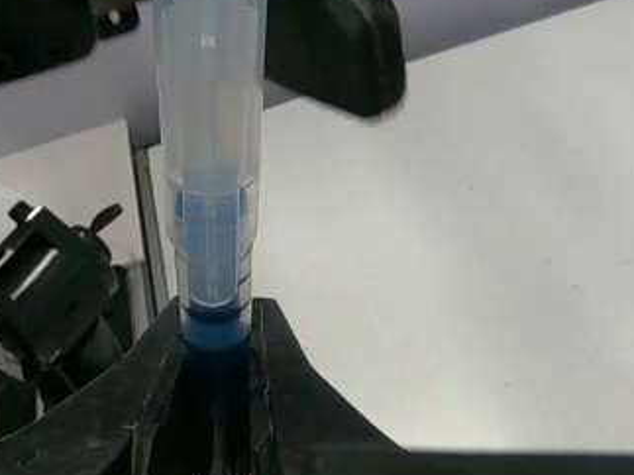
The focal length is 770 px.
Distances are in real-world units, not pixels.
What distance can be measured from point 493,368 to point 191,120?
17.35 inches

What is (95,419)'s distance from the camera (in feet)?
0.279

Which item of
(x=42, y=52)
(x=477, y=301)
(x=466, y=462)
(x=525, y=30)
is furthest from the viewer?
(x=525, y=30)

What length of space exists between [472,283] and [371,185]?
12.7 centimetres

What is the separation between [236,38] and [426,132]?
1.923 feet

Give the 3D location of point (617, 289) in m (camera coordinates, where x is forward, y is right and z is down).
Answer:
(0.515, 0.193, 0.033)

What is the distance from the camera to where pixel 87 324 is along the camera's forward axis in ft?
1.480

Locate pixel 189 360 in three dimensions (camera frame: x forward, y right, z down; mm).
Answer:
(111, -19, 18)

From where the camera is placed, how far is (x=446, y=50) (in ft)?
2.563

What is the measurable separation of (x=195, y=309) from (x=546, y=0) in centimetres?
75.3

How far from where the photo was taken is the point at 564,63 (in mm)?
676

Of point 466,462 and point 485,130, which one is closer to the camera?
point 466,462

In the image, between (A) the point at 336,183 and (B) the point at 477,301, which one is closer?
(B) the point at 477,301

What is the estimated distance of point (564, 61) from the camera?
678mm

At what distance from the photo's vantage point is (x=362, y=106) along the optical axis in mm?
92

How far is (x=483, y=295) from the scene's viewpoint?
53.2cm

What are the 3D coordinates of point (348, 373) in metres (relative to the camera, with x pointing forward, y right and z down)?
(0.510, 0.020, 0.089)

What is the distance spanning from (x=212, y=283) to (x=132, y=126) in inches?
26.67

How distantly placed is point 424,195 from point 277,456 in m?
0.540

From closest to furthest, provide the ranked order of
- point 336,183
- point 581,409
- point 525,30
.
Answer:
point 581,409
point 336,183
point 525,30

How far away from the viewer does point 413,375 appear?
500 millimetres

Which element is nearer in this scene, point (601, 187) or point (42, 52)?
point (42, 52)

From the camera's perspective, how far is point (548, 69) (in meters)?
0.676
